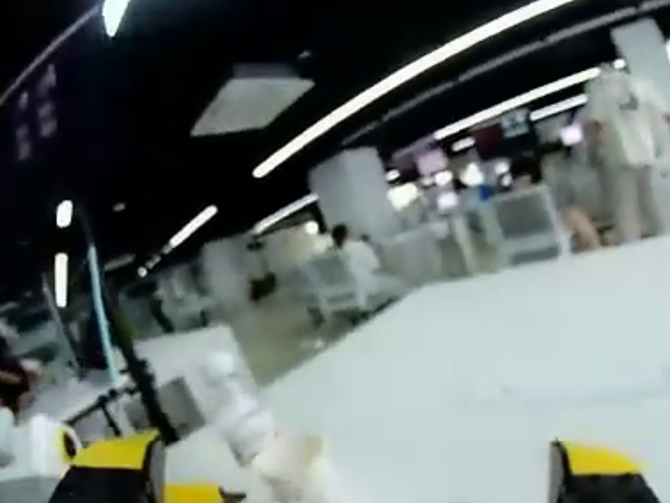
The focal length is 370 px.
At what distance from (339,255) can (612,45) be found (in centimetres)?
499.2

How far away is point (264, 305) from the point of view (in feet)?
16.95

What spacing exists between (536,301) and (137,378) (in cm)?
84.1

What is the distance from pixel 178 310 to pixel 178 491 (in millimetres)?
5269

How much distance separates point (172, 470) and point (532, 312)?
0.67 m

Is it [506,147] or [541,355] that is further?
[506,147]

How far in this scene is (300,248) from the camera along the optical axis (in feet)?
17.34

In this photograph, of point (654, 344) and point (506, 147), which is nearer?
point (654, 344)

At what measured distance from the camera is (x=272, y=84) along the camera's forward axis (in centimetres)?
306.2

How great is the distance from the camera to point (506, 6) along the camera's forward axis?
2977mm

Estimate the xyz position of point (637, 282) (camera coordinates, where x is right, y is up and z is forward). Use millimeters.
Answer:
(515, -43, 487)

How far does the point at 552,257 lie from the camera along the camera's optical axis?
2031 millimetres

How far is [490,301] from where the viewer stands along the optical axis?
75.2 cm

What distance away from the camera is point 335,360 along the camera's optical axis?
2.533ft

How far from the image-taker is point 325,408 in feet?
1.80

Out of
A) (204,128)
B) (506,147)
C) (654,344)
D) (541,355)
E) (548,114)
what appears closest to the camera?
(654,344)

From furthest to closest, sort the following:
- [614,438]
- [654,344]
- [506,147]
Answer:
[506,147] > [654,344] > [614,438]

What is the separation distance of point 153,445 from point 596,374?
1.398ft

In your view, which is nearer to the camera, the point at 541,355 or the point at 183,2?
the point at 541,355

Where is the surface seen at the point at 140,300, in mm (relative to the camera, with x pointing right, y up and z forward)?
(-2740, -644, 4752)

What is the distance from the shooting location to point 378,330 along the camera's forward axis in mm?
884

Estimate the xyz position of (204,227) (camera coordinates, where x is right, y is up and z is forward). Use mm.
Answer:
(-1855, 358, 5123)

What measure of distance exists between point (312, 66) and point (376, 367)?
10.887 feet
